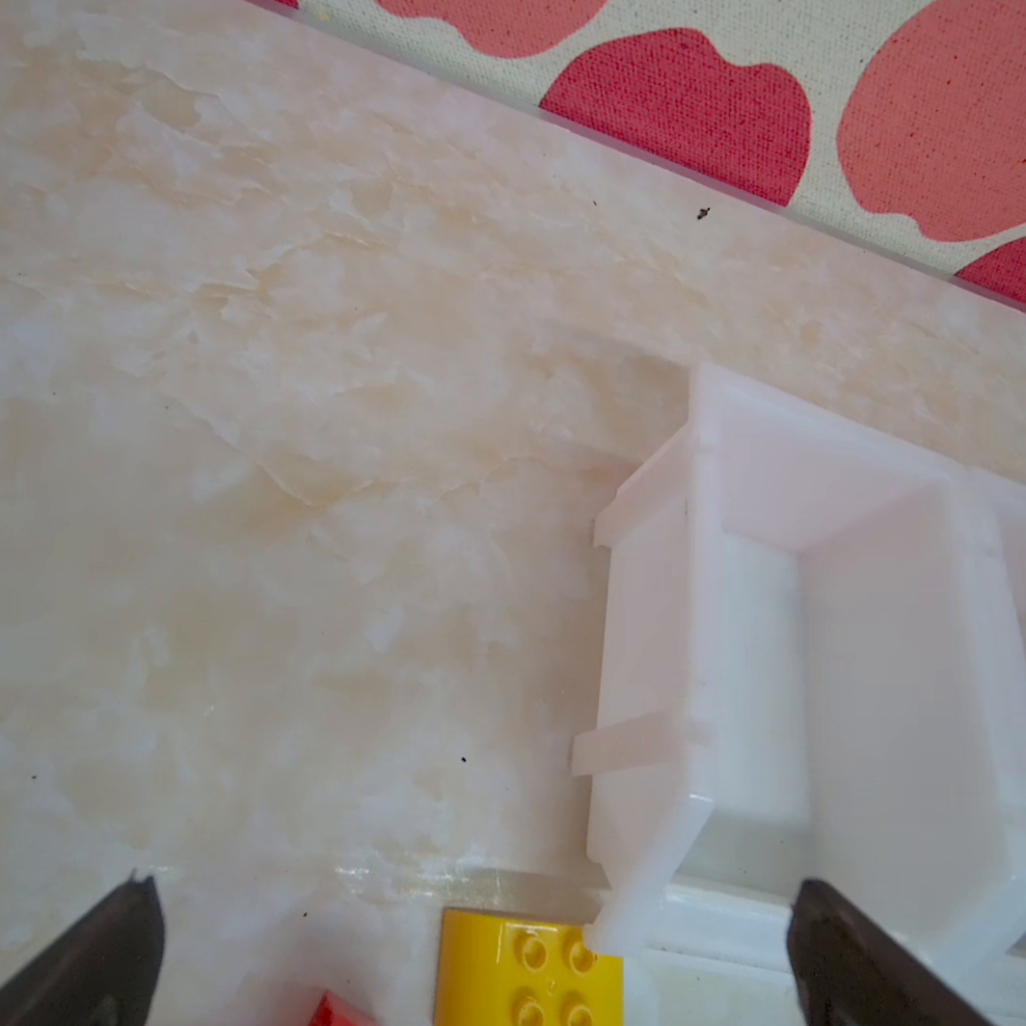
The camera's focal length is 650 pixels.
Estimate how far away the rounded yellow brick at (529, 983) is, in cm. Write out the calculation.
Real size ≈ 5.9 cm
Opposite edges: (437, 976), (623, 992)
Size in the image = √((623 − 437)² + (992 − 976)²) = 187 px
Distance = focal length × real size / size in the image = 650 × 5.9 / 187 = 20.5 cm
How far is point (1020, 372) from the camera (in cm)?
43.3
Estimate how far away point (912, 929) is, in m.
0.216
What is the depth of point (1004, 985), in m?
0.220
